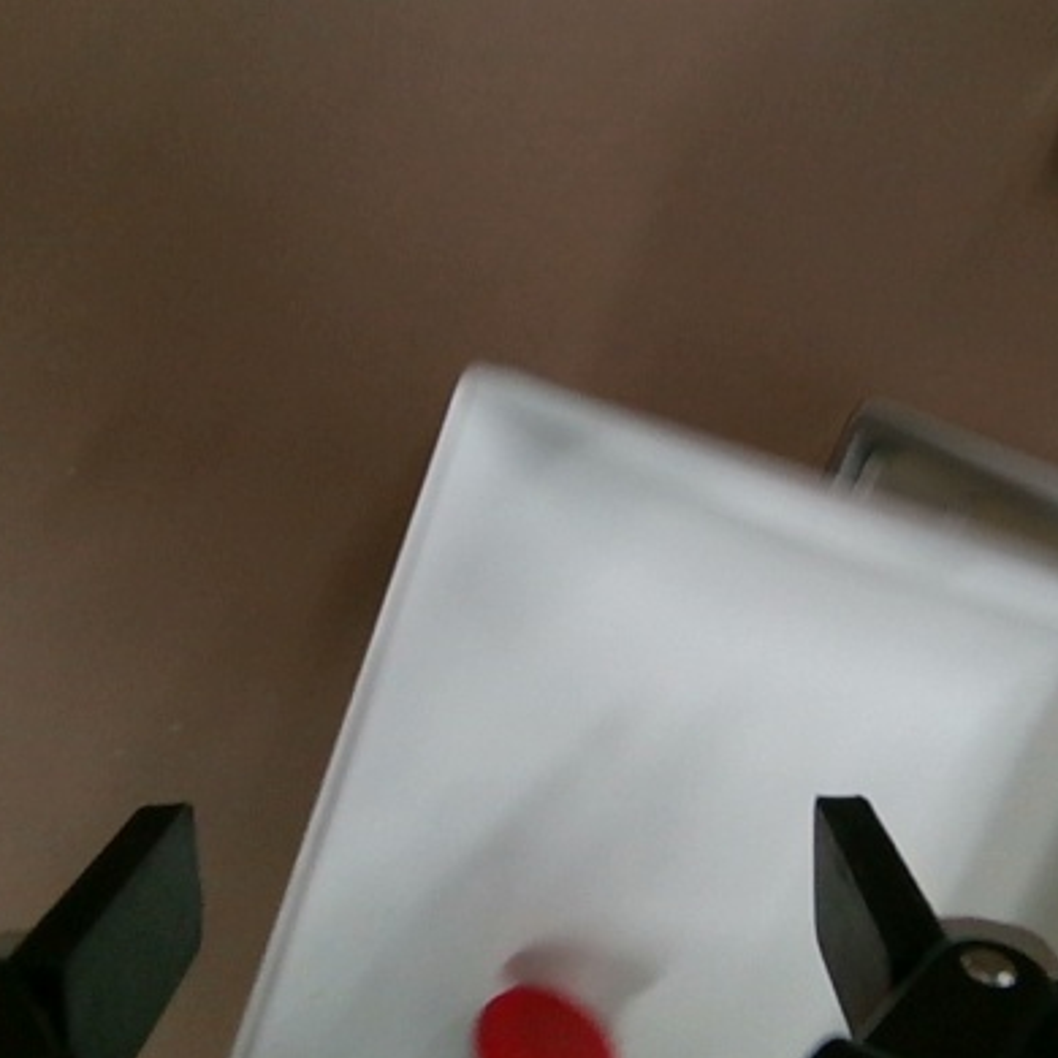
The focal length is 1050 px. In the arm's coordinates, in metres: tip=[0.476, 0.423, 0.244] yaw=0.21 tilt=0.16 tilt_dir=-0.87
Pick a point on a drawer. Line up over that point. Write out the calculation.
Drawer: at (516, 676)
Spot straight below the gripper: (496, 579)
Gap right in the picture ≈ 0.005 m
Gap up in the picture ≈ -0.027 m
Picture right, in the arm's axes = (cos(yaw), sin(yaw)) = (cos(0.21), sin(0.21)) = (0.978, 0.208)
Picture up, in the arm's axes = (-sin(yaw), cos(yaw)) = (-0.208, 0.978)
Move = gap right × picture right + gap up × picture up = 0.005 × (0.978, 0.208) + (-0.027) × (-0.208, 0.978) = (0.011, -0.025) m
Target = tip + move = (0.476, 0.423) + (0.011, -0.025) = (0.487, 0.398) m
Length of the move = √(0.011² + (-0.025)²) = 0.027 m
Lined up before the move (within 0.02 m)? 0.027 ≥ 0.02, so no
